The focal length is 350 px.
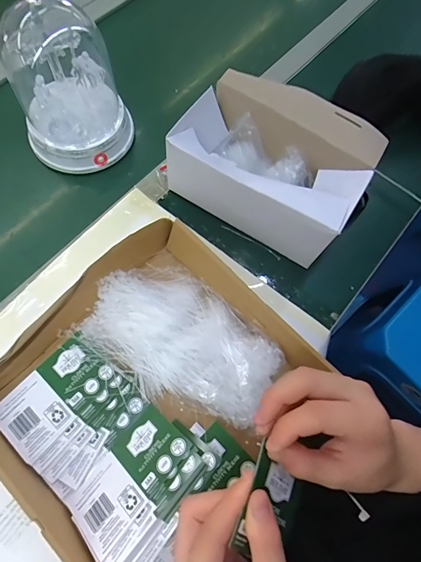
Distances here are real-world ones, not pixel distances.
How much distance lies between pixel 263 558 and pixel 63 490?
0.794 ft

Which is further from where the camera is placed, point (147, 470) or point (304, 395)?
point (147, 470)

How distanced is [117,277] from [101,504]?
238 mm

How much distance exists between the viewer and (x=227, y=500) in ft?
0.76

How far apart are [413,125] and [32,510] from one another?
718 millimetres

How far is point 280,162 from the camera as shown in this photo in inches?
18.19

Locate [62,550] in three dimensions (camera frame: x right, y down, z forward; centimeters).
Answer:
(-13.3, 24.2, 31.1)

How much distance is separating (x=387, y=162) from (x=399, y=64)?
0.478 ft

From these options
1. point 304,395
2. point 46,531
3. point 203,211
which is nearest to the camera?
point 304,395

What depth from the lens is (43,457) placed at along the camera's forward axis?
0.36 meters

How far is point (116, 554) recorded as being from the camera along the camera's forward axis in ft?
1.04

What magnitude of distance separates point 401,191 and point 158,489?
529 mm

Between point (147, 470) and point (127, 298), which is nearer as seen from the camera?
point (147, 470)

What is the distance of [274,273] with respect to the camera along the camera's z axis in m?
0.47

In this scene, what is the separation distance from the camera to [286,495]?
25.8 cm

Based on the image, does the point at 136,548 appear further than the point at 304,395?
Yes

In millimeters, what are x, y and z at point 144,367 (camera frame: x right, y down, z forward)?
(-74, 96, 385)

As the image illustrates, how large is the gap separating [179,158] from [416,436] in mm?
380

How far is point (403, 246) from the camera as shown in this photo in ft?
4.62

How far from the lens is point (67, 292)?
0.40 m

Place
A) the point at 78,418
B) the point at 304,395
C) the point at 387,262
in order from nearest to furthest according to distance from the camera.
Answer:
the point at 304,395
the point at 78,418
the point at 387,262

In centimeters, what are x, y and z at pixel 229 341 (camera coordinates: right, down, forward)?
(2.2, 7.1, 40.2)

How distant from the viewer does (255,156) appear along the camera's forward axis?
0.47 metres
